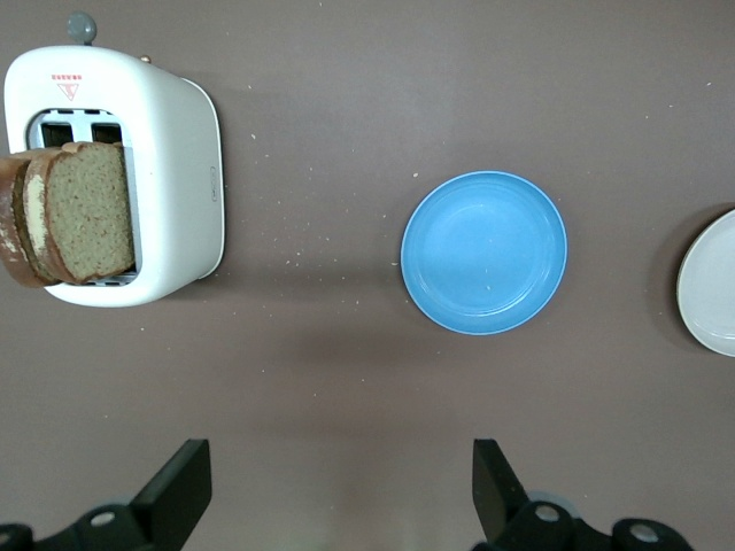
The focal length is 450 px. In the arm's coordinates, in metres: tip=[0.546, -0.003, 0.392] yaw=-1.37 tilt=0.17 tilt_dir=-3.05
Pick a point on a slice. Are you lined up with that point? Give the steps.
Slice: pixel (75, 194)
Spot straight below the gripper: (368, 249)
Gap right in the picture ~ -0.215 m
Gap up in the picture ~ 0.086 m
Picture right, in the arm's axes = (cos(yaw), sin(yaw)) = (cos(-1.37), sin(-1.37)) = (0.199, -0.980)
Picture up, in the arm's axes = (-sin(yaw), cos(yaw)) = (0.980, 0.199)
Move = gap right * picture right + gap up * picture up = -0.215 * (0.199, -0.980) + 0.086 * (0.980, 0.199) = (0.041, 0.228) m
Goal = tip + move = (0.546, -0.003) + (0.041, 0.228) = (0.587, 0.225) m
Length of the move = sqrt(0.041**2 + 0.228**2) = 0.232 m
Lined up (within 0.02 m)? 0.232 >= 0.02, so no
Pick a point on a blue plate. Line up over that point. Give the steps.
Blue plate: pixel (484, 251)
Spot straight below the gripper: (368, 249)
Gap right in the picture ~ 0.142 m
Gap up in the picture ~ -0.005 m
Picture right, in the arm's axes = (cos(yaw), sin(yaw)) = (cos(-1.37), sin(-1.37)) = (0.199, -0.980)
Picture up, in the arm's axes = (-sin(yaw), cos(yaw)) = (0.980, 0.199)
Move = gap right * picture right + gap up * picture up = 0.142 * (0.199, -0.980) + (-0.005) * (0.980, 0.199) = (0.023, -0.140) m
Goal = tip + move = (0.546, -0.003) + (0.023, -0.140) = (0.569, -0.143) m
Length of the move = sqrt(0.023**2 + (-0.140)**2) = 0.142 m
Lined up before moving (within 0.02 m)? 0.142 >= 0.02, so no
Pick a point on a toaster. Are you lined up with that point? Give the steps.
Toaster: pixel (80, 92)
Spot straight below the gripper: (368, 249)
Gap right in the picture ~ -0.228 m
Gap up in the picture ~ 0.165 m
Picture right, in the arm's axes = (cos(yaw), sin(yaw)) = (cos(-1.37), sin(-1.37)) = (0.199, -0.980)
Picture up, in the arm's axes = (-sin(yaw), cos(yaw)) = (0.980, 0.199)
Move = gap right * picture right + gap up * picture up = -0.228 * (0.199, -0.980) + 0.165 * (0.980, 0.199) = (0.116, 0.256) m
Goal = tip + move = (0.546, -0.003) + (0.116, 0.256) = (0.662, 0.253) m
Length of the move = sqrt(0.116**2 + 0.256**2) = 0.281 m
Lined up (within 0.02 m)? 0.281 >= 0.02, so no
